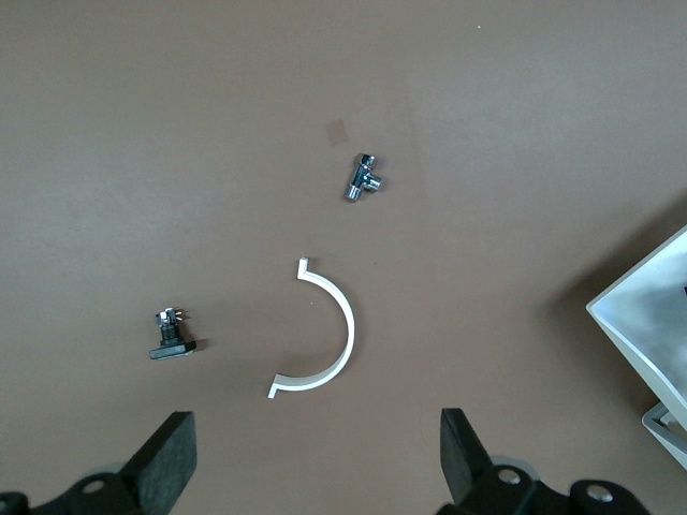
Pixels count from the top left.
**Which one is farther, camera-wise: the surface at [60, 118] or the surface at [136, 457]?
Options: the surface at [136, 457] | the surface at [60, 118]**
the surface at [60, 118]

**What is the distance between the camera and the surface at [622, 175]?
Options: 15 centimetres | 52 centimetres | 23 centimetres | 35 centimetres**
52 centimetres

**Would you say the surface at [3, 362] lies more than 110 centimetres from where the camera is?
Options: No | Yes**
No

**Depth estimate for the surface at [129, 128], please.
Options: 109 centimetres | 52 centimetres | 75 centimetres | 36 centimetres**
52 centimetres

**What's the range from the camera to the surface at [273, 259]?
Options: 54 centimetres | 93 centimetres | 161 centimetres**
54 centimetres

**please estimate depth for the surface at [467, 292]
Options: 136 centimetres | 34 centimetres | 54 centimetres | 86 centimetres**
54 centimetres

**I'm wondering how far the surface at [273, 259] is from the surface at [136, 457].
Options: 43 centimetres | 20 centimetres | 5 centimetres | 10 centimetres**
43 centimetres

